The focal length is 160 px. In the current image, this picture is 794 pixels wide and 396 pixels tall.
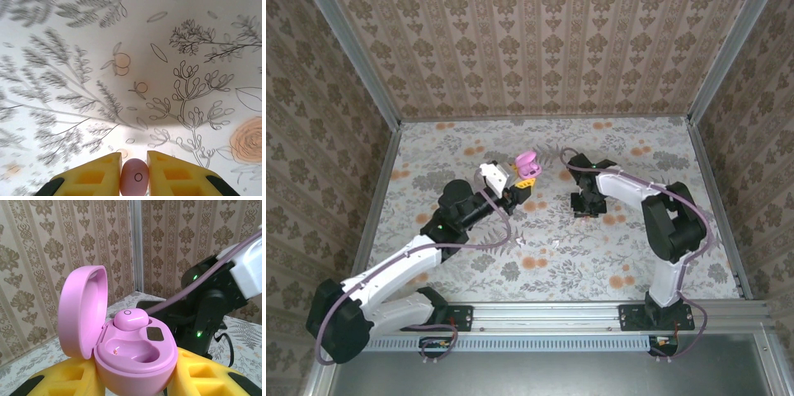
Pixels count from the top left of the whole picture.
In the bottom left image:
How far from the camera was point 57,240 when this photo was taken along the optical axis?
21.14 inches

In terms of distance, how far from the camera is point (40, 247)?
50.3 cm

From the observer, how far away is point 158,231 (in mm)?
744

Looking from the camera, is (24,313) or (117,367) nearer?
(117,367)

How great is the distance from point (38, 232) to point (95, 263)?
0.805ft

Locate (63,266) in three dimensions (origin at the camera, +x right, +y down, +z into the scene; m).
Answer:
(-0.252, -0.114, 0.574)

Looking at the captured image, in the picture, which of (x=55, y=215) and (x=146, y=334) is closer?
(x=146, y=334)

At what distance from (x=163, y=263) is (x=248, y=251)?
0.626m

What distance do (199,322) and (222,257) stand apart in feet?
0.276

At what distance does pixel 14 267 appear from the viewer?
0.461m

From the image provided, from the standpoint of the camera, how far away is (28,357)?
0.496 m

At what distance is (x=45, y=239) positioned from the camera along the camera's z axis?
0.507 meters

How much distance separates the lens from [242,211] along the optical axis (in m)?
0.529

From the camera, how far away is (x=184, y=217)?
2.134 ft

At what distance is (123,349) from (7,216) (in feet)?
1.756

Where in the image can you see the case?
[135, 356]

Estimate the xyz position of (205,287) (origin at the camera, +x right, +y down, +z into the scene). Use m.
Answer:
(0.090, -0.013, 0.195)

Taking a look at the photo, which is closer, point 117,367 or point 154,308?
point 117,367
